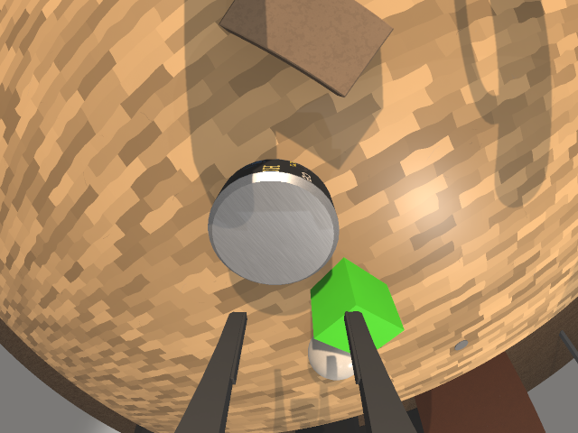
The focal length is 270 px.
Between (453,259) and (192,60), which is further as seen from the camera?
(453,259)

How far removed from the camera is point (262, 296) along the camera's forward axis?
241mm

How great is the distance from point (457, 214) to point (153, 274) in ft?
0.91

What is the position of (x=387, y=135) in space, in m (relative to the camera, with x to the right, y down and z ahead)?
(0.067, -0.055, 0.173)

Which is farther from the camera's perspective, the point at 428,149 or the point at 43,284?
the point at 43,284

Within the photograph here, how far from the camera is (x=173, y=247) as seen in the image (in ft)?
0.71

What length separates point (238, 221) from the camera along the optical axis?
6.48 inches

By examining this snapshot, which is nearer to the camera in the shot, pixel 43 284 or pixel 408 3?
pixel 408 3

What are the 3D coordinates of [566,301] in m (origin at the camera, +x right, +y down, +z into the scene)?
(0.469, 0.144, 0.275)

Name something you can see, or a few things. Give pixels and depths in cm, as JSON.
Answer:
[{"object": "coin", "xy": [461, 345], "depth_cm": 28.9}, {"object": "can", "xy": [274, 223], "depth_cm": 16.5}, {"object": "block", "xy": [352, 295], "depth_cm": 18.1}, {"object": "box", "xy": [312, 36], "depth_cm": 12.2}, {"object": "ball", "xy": [330, 361], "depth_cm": 21.2}]

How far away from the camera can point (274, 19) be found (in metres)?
0.12

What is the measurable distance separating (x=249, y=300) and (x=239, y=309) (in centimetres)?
1.7

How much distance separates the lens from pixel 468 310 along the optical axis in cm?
25.9

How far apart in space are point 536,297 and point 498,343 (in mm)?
96

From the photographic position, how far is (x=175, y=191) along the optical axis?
0.19 m

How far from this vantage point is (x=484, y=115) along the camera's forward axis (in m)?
0.16

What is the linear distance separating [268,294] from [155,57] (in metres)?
0.21

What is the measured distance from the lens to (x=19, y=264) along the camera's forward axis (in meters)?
0.24
